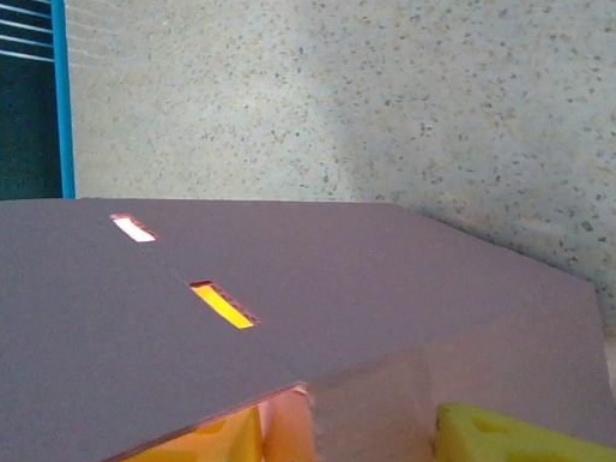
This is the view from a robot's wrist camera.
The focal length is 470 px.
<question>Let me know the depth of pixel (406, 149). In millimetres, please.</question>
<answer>251 millimetres</answer>
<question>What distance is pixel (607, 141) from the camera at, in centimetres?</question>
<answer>18.0 centimetres</answer>
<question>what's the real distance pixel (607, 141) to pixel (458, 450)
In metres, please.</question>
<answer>0.160 metres</answer>
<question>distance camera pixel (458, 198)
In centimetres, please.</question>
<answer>23.0 centimetres</answer>
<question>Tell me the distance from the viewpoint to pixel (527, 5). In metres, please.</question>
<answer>0.200 metres</answer>
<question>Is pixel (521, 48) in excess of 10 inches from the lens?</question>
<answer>no</answer>
